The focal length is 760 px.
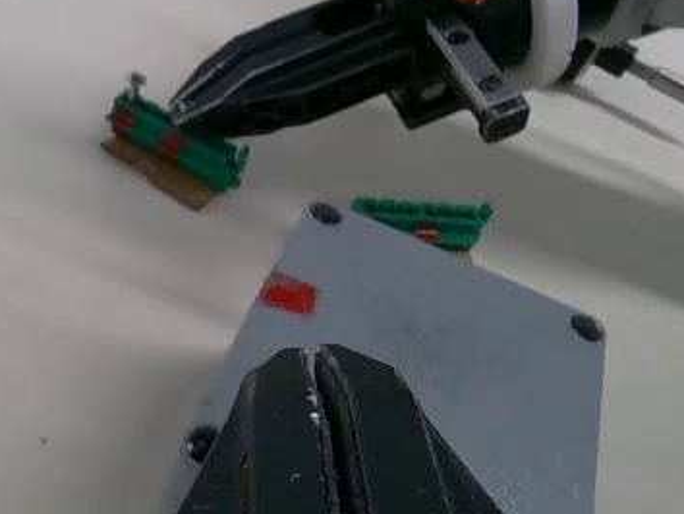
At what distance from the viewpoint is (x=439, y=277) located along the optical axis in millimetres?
168

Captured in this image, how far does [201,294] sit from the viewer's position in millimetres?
208

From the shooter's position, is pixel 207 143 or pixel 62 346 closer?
pixel 62 346

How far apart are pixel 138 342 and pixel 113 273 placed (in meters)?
0.025

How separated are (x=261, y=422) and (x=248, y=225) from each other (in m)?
0.155

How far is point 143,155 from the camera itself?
9.14 inches

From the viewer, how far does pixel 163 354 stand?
0.624 feet

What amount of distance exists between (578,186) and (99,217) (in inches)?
6.87

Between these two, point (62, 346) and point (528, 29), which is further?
point (528, 29)

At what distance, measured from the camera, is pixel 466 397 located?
5.75 inches

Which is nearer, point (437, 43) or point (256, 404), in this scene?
point (256, 404)

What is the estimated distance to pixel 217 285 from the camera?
21.1 centimetres

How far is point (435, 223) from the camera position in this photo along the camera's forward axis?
0.703 ft

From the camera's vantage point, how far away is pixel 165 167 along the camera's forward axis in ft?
0.758

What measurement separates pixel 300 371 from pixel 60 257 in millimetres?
136

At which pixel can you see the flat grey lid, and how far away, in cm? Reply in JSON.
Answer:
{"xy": [433, 352], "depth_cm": 15.2}

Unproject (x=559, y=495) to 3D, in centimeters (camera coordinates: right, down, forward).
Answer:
(3.8, 4.2, 13.6)

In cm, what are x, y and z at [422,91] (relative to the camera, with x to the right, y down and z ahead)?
(2.4, -5.1, 24.7)
